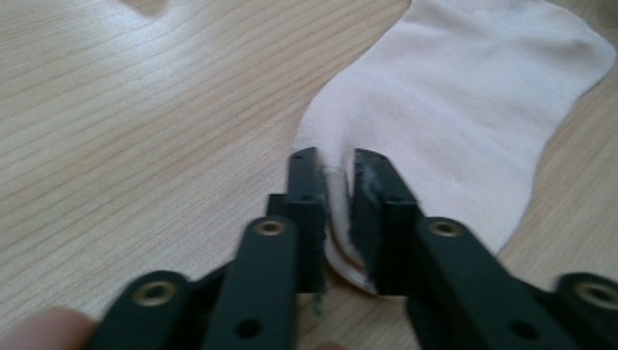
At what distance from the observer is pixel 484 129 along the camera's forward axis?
12.4 centimetres

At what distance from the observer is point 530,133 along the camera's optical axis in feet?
0.416

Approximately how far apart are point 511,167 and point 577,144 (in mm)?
50

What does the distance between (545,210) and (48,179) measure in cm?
17.2

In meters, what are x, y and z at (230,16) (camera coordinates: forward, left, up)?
(0.153, 0.037, 0.074)

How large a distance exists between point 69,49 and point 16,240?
0.081m

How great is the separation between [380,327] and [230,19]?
141 millimetres

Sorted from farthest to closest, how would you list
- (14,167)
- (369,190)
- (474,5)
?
(474,5) > (14,167) > (369,190)

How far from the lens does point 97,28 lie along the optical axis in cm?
14.0

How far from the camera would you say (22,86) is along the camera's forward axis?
0.401 ft

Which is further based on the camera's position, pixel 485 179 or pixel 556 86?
pixel 556 86

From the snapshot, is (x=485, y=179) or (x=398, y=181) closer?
(x=398, y=181)

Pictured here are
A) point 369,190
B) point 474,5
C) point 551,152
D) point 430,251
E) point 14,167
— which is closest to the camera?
point 430,251

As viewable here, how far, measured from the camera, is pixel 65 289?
0.300 feet

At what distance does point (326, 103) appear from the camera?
0.397 ft

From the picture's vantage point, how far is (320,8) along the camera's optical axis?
163 millimetres

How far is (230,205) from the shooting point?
4.30 inches

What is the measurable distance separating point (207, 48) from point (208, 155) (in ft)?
0.178

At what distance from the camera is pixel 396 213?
76 mm

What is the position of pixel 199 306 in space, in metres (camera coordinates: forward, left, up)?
(0.063, 0.021, -0.025)

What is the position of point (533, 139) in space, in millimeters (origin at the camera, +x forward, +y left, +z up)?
(125, -84, 13)

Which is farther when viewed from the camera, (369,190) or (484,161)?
(484,161)

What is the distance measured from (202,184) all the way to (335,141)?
0.154 feet
